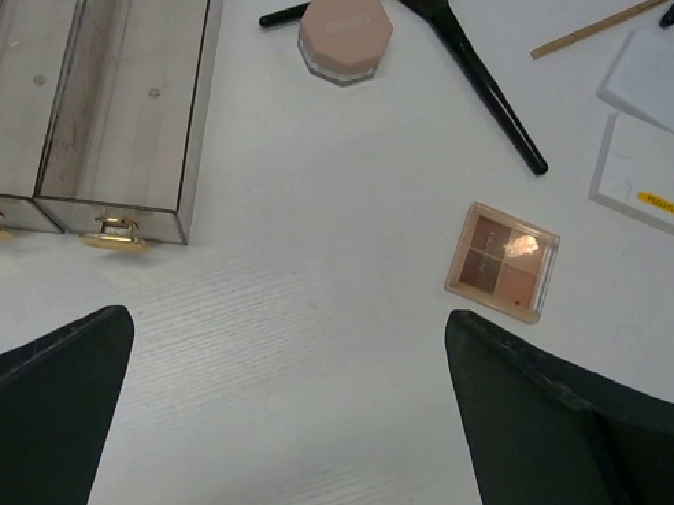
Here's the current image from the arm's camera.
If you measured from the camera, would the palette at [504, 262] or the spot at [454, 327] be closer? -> It's the spot at [454, 327].
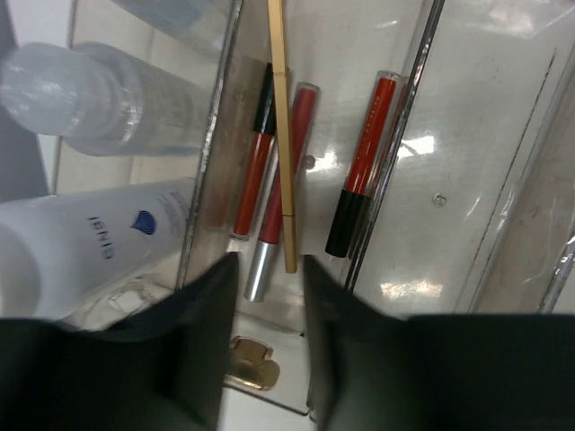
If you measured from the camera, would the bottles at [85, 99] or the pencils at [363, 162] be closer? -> It's the bottles.
